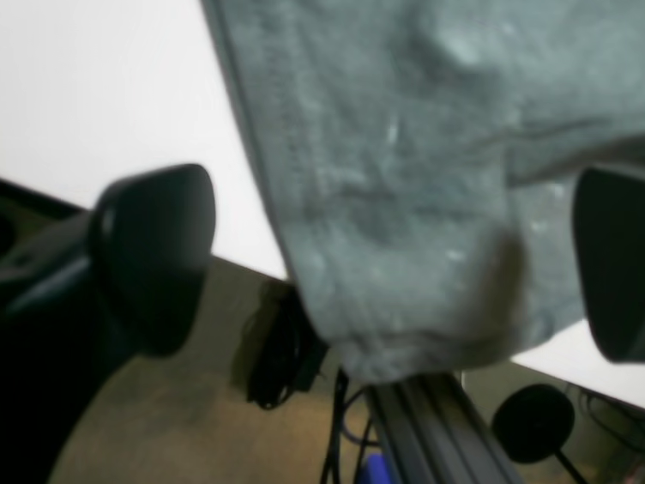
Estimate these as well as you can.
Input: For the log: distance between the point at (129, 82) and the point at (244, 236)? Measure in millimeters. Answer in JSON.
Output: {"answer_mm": 44}
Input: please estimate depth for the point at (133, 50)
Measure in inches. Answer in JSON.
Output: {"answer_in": 4.3}
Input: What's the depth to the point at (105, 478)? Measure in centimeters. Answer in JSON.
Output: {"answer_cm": 96.0}
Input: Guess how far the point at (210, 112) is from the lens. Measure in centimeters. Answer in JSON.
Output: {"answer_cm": 11.5}
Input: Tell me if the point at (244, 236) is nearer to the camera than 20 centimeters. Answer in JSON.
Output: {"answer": true}
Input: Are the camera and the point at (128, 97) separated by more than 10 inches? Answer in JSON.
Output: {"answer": false}
